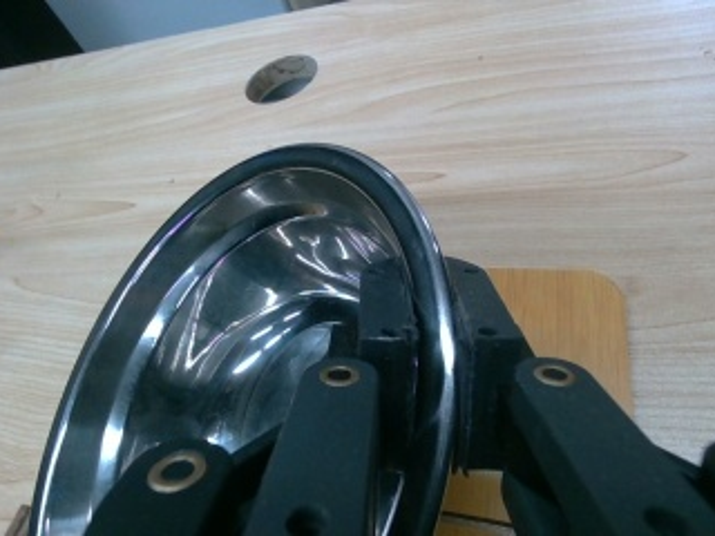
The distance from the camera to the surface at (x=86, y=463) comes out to 12.7 centimetres.
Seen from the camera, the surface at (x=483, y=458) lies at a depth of 7.4 centimetres.
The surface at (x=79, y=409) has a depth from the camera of 13.2 centimetres.
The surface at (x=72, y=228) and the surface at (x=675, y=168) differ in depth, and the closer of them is the surface at (x=675, y=168).
